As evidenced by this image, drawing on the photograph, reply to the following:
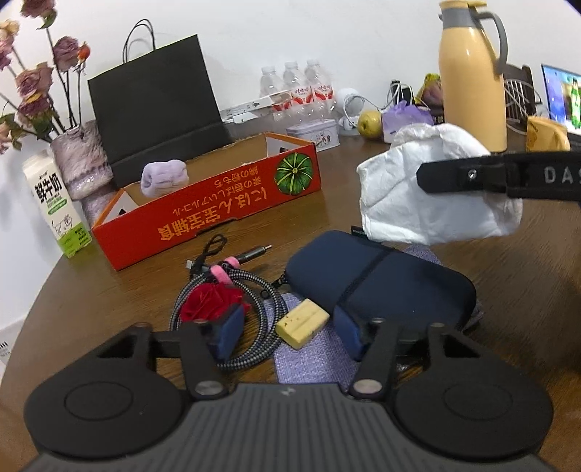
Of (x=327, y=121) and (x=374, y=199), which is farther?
(x=327, y=121)

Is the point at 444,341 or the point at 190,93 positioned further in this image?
the point at 190,93

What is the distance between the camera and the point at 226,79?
0.561m

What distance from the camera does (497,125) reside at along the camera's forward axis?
0.360m

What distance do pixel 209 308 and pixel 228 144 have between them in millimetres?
430

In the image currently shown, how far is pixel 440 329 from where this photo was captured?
0.086 m

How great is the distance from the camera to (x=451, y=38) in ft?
1.058

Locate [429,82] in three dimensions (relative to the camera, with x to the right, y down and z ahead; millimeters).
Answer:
(427, -484, 635)

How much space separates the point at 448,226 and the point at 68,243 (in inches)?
24.45

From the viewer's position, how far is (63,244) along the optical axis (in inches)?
16.36

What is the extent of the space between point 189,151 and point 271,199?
10.07 inches

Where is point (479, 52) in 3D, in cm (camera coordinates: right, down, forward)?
(33.9, -33.5, 29.8)

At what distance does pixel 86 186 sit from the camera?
0.428 meters

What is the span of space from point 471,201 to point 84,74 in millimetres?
755

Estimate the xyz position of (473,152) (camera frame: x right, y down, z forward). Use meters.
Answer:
(0.105, -0.051, 0.121)

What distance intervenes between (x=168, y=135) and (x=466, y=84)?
580mm

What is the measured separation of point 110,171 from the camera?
466 mm

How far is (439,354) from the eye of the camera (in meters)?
0.069

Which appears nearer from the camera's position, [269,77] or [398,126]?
[398,126]

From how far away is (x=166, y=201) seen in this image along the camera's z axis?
0.309 m

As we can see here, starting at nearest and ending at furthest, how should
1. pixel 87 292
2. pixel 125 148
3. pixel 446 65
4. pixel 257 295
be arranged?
pixel 257 295 < pixel 87 292 < pixel 446 65 < pixel 125 148

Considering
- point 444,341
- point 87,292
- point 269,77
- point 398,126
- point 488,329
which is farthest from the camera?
point 269,77

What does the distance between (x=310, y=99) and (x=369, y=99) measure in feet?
0.744
